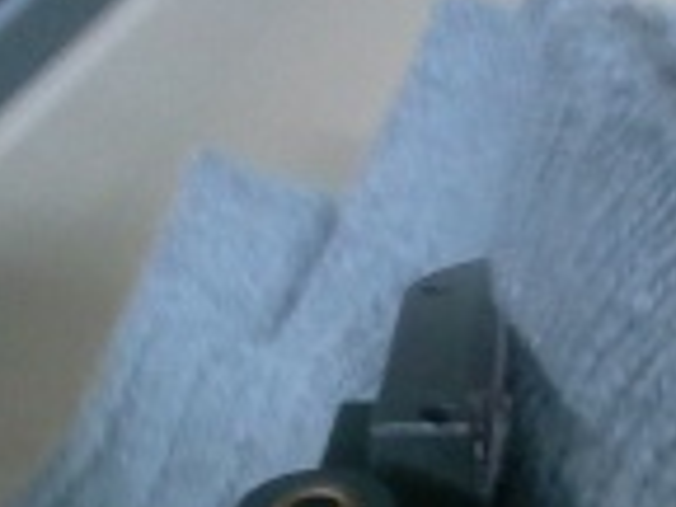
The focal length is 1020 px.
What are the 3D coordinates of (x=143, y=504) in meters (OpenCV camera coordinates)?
(-0.026, 0.034, 0.143)

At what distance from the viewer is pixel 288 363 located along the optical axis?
13.4 centimetres

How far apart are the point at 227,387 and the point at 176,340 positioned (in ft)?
0.043

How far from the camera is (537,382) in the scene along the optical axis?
8.9 centimetres

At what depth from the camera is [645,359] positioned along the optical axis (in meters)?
0.082

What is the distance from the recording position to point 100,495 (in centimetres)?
14.8

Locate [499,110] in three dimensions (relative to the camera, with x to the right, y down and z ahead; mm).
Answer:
(20, -17, 124)

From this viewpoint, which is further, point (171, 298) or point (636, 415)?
point (171, 298)

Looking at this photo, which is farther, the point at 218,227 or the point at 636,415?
the point at 218,227

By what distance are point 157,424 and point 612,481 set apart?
0.080 meters

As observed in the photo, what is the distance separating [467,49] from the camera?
13.2 centimetres

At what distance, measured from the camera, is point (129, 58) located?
18.6 cm

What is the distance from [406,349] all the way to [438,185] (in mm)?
42

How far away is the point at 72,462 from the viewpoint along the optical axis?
0.154 metres

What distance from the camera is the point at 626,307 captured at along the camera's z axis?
0.084 m

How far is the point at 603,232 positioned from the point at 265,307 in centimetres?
6.3

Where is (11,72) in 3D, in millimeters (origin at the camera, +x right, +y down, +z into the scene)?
(-52, -29, 177)

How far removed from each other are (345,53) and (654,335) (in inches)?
5.57

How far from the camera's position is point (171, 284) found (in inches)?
5.97
